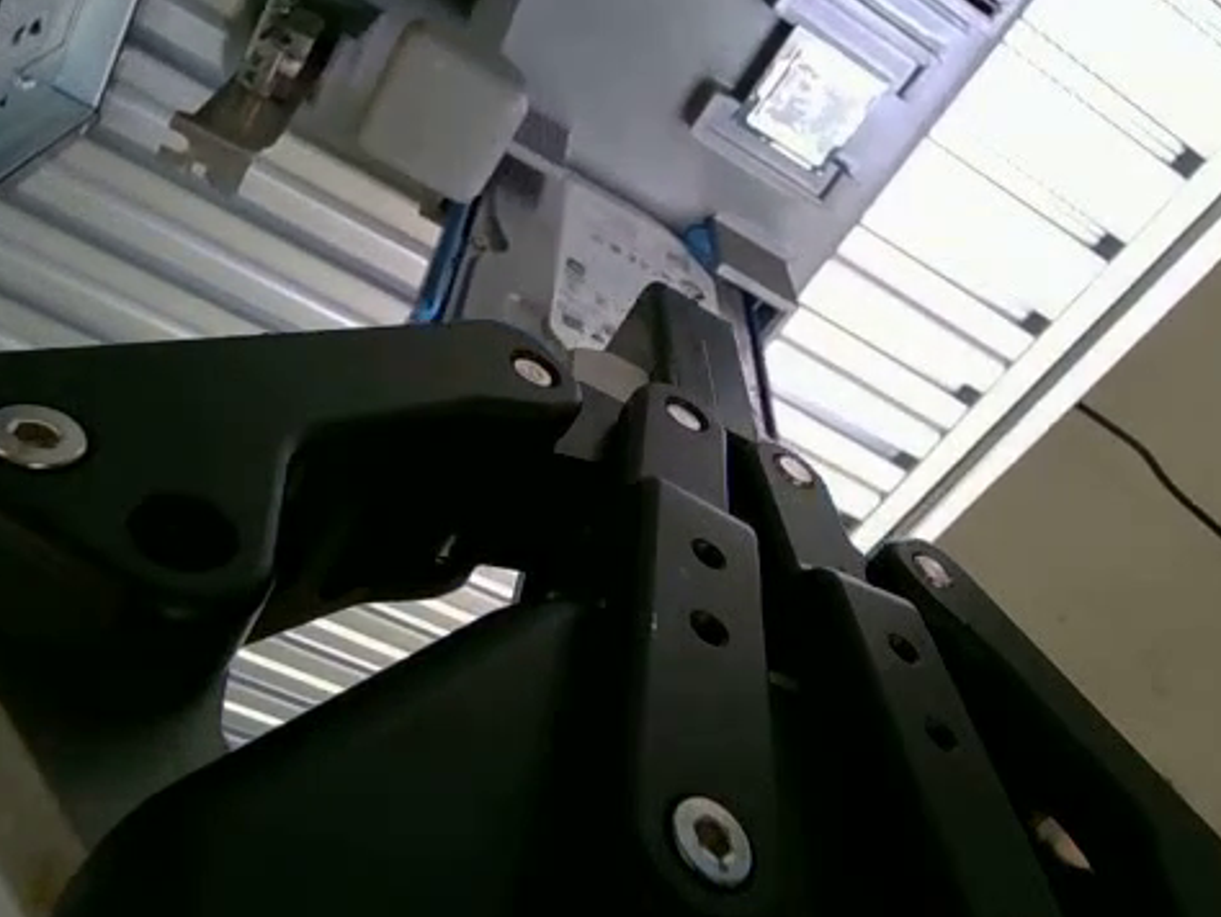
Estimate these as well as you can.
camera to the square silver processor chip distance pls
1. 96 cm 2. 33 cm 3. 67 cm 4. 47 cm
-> 2
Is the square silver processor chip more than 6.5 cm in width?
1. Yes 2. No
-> 2
